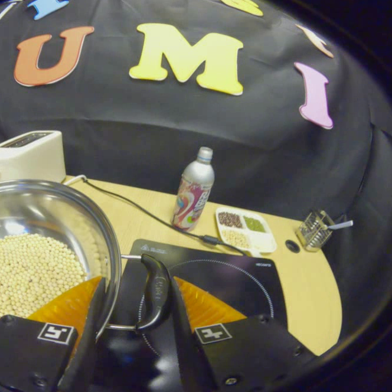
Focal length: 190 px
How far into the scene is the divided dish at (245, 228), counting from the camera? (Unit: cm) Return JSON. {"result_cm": 47.1}
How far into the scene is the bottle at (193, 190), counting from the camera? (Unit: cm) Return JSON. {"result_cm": 37.7}
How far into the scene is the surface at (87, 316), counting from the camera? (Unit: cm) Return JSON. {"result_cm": 6.8}
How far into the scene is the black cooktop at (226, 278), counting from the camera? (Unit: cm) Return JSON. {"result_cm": 27.6}
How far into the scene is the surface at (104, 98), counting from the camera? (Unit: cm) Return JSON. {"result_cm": 46.9}
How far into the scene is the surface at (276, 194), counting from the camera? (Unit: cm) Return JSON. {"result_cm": 70.7}
